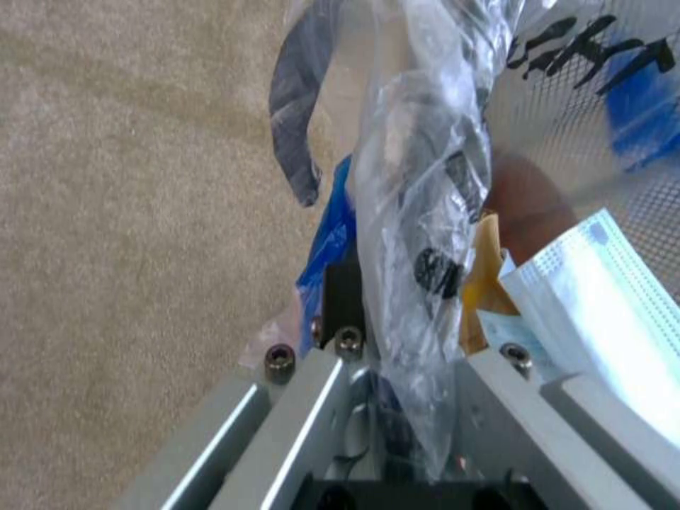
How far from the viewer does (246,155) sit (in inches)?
20.52

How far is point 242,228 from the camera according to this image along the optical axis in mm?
478

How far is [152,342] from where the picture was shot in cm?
38.5

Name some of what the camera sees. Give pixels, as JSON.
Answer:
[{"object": "brown paper bag", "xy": [485, 284]}, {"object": "light-blue mask", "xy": [602, 311]}]

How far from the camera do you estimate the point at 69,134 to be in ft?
1.39

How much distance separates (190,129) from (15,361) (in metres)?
0.29

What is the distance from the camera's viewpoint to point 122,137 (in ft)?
1.48

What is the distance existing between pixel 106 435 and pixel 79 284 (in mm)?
127

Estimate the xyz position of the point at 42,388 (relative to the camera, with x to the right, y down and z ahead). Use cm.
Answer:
(-28.8, 9.7, 33.2)

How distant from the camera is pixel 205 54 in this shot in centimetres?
55.6

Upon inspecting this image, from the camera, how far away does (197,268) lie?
43.3 cm

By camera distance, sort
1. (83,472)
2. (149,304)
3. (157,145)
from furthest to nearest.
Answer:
1. (157,145)
2. (149,304)
3. (83,472)

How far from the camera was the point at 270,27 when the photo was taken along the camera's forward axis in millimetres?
641

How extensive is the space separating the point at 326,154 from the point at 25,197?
15.55 inches

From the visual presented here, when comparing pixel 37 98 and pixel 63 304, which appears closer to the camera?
pixel 63 304

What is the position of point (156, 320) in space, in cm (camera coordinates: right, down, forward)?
(-20.8, 5.6, 39.4)

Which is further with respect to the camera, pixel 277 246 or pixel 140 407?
pixel 277 246

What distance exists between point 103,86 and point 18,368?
288mm
